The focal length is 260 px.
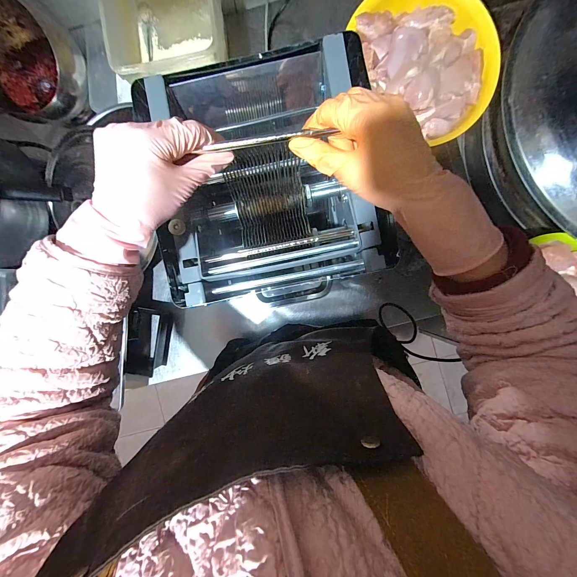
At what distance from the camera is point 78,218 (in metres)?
0.22

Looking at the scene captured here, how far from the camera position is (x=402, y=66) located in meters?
0.50

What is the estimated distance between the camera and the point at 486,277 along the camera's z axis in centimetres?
23.7

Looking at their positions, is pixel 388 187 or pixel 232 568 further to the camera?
pixel 388 187

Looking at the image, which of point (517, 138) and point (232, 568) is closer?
point (232, 568)

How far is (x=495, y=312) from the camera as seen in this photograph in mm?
243

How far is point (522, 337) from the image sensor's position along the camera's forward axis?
240mm

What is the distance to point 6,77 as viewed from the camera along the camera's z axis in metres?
0.57

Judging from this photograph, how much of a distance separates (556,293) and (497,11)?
88.6 cm

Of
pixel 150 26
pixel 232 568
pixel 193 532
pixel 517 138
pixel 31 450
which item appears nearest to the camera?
pixel 232 568

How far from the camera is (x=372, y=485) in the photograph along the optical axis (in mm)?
146

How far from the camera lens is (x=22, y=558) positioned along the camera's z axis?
0.542 ft

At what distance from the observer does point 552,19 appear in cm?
47.1

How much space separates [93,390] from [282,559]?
247 mm

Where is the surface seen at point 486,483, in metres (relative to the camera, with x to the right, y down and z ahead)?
(0.103, 0.102, 0.138)

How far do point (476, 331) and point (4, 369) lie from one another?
428mm

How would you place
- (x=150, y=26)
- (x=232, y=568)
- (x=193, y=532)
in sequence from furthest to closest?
(x=150, y=26) → (x=193, y=532) → (x=232, y=568)

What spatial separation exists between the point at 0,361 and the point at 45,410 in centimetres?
5.7

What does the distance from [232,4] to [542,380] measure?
91.4 centimetres

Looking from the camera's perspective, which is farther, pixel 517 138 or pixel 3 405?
pixel 517 138

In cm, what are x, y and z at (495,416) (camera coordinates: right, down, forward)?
(17.2, 10.6, 21.9)

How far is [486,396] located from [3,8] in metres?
1.04

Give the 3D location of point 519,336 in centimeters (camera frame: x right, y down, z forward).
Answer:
(21.2, 4.4, 24.2)
